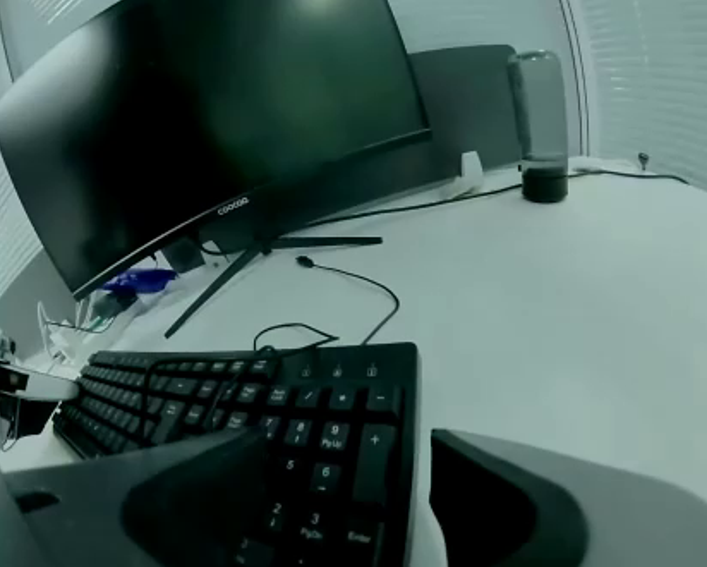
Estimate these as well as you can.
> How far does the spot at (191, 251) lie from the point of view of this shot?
0.489 metres.
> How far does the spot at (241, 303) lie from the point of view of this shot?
0.322 metres.
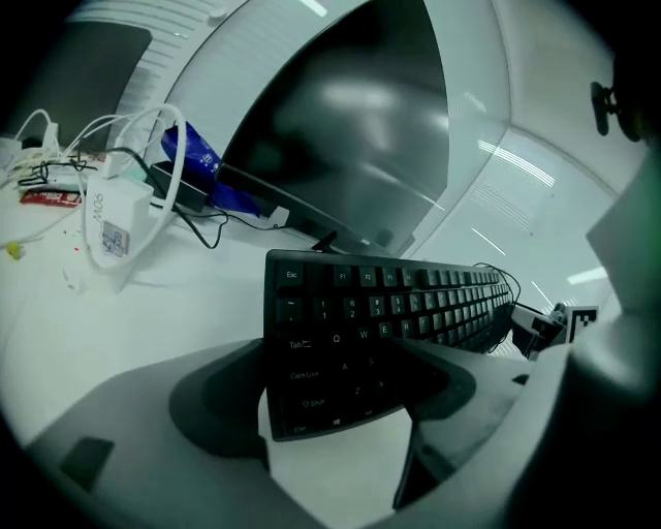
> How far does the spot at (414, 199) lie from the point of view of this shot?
0.375 metres.
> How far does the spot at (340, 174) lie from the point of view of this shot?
0.180 metres.
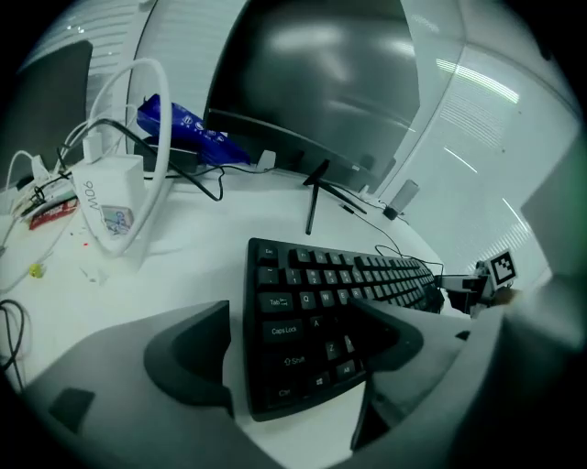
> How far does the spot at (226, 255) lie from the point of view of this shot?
0.138 metres.
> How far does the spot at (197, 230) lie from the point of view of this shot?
0.142 metres.
